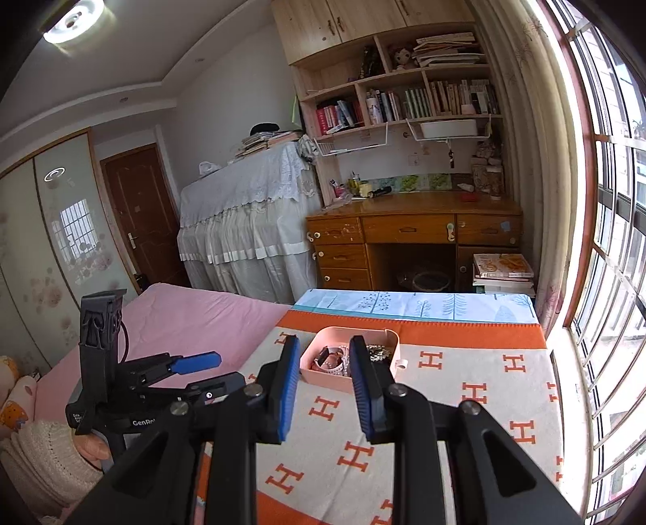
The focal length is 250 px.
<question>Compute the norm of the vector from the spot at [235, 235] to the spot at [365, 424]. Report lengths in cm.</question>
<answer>175.9 cm</answer>
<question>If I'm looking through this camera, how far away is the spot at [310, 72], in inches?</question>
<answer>50.9 in</answer>
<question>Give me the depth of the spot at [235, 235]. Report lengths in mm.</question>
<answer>1667 mm</answer>
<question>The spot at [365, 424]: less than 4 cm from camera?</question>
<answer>no</answer>
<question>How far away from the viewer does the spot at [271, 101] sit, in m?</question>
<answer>1.625 m</answer>
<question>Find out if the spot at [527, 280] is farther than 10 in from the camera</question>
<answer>yes</answer>
